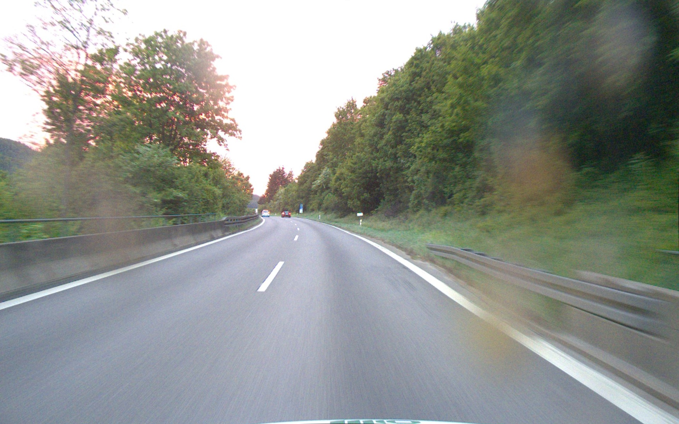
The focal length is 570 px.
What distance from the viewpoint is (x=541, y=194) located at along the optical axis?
75.2 ft

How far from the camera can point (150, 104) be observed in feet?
138

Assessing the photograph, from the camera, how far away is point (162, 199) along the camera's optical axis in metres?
36.1

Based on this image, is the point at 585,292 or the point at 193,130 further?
the point at 193,130

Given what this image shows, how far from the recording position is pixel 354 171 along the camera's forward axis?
6960cm

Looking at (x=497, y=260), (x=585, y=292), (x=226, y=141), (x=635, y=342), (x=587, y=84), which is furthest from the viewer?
(x=226, y=141)

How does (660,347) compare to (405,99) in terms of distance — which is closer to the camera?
(660,347)

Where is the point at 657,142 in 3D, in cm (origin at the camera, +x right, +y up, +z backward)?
(1298, 263, -2372)

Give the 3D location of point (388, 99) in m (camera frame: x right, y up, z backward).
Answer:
(4.22, 10.23, -56.09)

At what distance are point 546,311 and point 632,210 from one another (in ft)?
39.0

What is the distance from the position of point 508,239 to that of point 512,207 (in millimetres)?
5135

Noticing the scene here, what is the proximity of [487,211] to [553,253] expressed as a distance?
13.3 meters

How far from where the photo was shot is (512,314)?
8.98 metres

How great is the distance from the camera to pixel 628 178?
21.9m

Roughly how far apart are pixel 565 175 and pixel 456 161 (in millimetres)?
12603

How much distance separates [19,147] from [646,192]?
29.5 m

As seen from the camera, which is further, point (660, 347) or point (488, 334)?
point (488, 334)

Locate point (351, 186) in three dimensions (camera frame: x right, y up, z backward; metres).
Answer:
(0.74, 2.51, -68.50)

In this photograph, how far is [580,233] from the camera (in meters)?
17.3

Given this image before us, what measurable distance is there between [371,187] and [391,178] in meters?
11.0

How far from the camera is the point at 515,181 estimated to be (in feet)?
91.4

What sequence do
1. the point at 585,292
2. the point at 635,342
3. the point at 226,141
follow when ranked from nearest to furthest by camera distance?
the point at 635,342 → the point at 585,292 → the point at 226,141

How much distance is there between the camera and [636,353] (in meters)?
5.64
